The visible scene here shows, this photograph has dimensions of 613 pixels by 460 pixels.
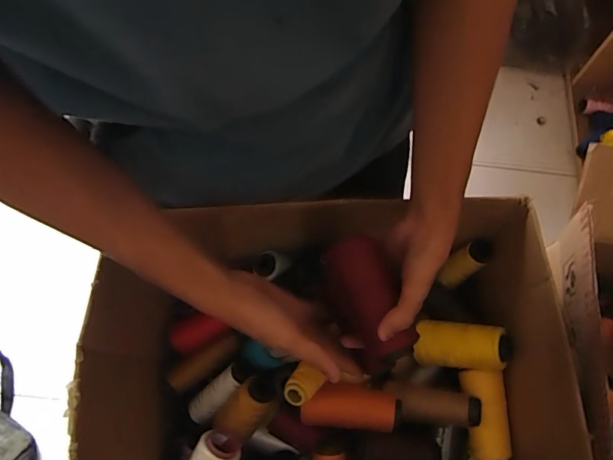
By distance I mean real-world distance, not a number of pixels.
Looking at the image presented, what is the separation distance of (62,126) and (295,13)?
17.0 centimetres

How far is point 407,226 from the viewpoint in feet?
1.330

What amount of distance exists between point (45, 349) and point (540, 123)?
1.646 meters

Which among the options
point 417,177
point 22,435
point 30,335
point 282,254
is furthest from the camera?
point 30,335

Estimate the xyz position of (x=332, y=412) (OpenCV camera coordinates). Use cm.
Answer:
(2.9, 20.2, 48.0)

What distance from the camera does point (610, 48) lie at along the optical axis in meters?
1.283

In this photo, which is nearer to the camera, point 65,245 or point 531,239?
point 531,239

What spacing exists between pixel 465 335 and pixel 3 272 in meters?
1.340

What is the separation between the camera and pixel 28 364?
3.918ft

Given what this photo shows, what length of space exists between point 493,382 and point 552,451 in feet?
0.311

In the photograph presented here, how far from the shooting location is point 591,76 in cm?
133.6

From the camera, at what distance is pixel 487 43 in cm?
31.5

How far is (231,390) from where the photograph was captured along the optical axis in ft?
1.765

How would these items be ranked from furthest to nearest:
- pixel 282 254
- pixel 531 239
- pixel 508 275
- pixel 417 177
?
pixel 282 254, pixel 508 275, pixel 531 239, pixel 417 177

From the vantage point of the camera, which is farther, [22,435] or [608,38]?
[608,38]

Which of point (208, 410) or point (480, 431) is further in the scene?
point (208, 410)

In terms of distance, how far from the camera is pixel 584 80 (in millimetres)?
1353

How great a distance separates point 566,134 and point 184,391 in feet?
4.463

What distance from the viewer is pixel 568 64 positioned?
138.5 centimetres

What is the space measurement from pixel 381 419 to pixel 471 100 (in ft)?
1.107

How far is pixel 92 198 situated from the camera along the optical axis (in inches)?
12.56

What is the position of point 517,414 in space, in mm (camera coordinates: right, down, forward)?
(242, 212, 486)

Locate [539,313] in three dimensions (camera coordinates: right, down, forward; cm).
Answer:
(24.2, 8.7, 44.0)
